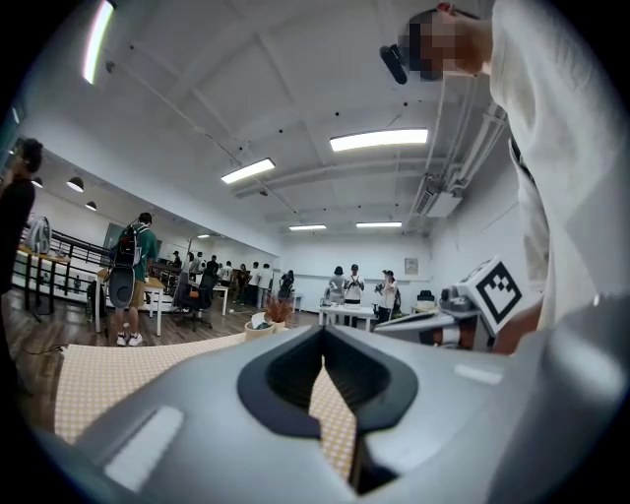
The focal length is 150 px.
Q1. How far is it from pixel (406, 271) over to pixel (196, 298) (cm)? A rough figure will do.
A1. 567

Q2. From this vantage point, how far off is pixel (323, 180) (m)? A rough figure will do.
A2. 3.02

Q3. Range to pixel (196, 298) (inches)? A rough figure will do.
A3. 86

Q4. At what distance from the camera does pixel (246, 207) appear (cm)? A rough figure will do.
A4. 443

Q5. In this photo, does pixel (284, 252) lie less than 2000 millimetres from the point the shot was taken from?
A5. No.

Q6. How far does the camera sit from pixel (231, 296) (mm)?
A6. 5112

